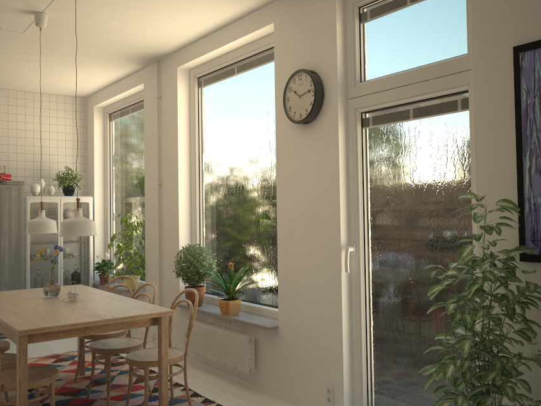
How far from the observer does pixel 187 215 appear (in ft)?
17.9

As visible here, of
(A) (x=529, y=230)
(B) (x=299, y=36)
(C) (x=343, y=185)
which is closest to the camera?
(A) (x=529, y=230)

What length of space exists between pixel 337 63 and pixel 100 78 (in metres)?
3.70

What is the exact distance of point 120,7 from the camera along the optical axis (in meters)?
4.25

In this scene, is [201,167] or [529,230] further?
[201,167]

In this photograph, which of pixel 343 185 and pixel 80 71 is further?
pixel 80 71

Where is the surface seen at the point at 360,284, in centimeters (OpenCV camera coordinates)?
(57, 52, 357)

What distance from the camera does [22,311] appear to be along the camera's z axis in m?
3.58

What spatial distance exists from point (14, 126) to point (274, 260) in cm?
425

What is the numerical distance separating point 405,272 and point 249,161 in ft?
6.13

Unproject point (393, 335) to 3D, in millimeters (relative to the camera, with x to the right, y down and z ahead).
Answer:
(737, 795, 3390)

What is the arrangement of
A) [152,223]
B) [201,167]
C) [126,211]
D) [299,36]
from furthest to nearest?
[126,211]
[152,223]
[201,167]
[299,36]

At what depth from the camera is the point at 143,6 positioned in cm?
421

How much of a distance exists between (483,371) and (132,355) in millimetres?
2340

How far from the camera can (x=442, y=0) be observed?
3.09 metres

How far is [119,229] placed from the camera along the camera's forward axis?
7042 mm

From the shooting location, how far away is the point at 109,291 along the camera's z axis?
16.1 ft

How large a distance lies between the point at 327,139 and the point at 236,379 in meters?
2.13

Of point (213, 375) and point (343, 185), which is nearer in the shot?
point (343, 185)

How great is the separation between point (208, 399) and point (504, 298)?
2.53 m

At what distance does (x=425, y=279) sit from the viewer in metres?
3.20

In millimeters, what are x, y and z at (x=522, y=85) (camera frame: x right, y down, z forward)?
(1159, -539, 2575)

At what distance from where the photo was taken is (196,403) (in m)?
4.05
